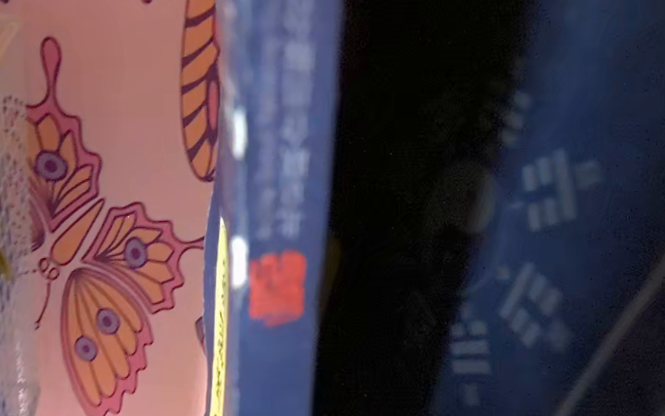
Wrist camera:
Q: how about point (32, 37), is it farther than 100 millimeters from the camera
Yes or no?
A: yes
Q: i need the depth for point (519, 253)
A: 90 millimeters
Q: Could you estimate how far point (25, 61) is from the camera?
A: 297 millimeters
